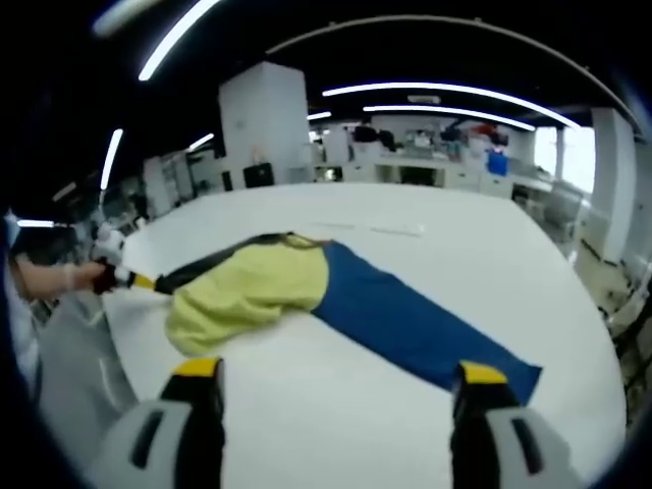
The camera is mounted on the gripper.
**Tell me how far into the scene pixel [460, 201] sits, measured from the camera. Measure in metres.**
0.735

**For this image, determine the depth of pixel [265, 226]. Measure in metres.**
0.648

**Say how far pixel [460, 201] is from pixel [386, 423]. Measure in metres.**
0.843

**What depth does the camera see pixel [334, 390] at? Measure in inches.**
7.7

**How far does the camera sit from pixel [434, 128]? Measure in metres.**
4.843

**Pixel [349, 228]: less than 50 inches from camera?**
Yes

